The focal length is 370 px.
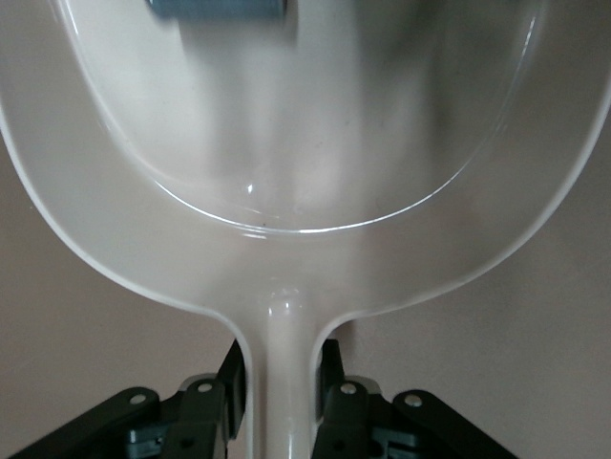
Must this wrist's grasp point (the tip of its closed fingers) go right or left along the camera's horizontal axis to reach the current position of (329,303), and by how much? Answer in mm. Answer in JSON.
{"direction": "right", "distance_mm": 19}

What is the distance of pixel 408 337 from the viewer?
20.3 cm

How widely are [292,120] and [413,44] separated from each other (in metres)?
0.06

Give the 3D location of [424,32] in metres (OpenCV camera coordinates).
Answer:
(0.050, -0.086, 0.157)

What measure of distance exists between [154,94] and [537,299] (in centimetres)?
21.5

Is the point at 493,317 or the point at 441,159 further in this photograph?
the point at 493,317

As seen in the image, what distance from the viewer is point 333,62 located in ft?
0.53

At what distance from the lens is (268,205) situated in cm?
18.3

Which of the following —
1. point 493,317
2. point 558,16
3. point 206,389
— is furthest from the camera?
point 493,317

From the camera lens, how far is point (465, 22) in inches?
6.06

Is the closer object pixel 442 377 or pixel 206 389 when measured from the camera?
pixel 206 389

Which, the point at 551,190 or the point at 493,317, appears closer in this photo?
the point at 551,190

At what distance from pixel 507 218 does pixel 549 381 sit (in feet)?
0.40

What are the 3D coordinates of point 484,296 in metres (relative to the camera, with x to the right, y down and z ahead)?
(0.092, 0.033, 0.191)

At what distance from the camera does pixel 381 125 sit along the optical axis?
0.17 meters

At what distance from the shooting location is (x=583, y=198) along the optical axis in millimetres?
171

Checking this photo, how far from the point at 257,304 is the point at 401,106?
4.21 inches

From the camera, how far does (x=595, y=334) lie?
191 millimetres

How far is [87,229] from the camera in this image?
0.478 feet

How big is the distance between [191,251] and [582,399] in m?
0.22

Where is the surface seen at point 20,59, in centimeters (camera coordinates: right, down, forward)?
(-11.0, -6.7, 14.1)

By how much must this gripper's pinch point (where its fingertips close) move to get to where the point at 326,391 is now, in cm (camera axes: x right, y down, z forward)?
(1.7, -0.9, -4.0)

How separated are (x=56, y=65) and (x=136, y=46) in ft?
0.11

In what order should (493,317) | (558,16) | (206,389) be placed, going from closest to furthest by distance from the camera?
(206,389)
(558,16)
(493,317)

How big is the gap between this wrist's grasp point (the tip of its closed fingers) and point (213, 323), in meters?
0.07

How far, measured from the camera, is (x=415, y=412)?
104mm

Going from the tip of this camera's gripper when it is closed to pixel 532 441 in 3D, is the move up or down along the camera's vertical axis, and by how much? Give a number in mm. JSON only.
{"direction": "down", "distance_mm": 60}
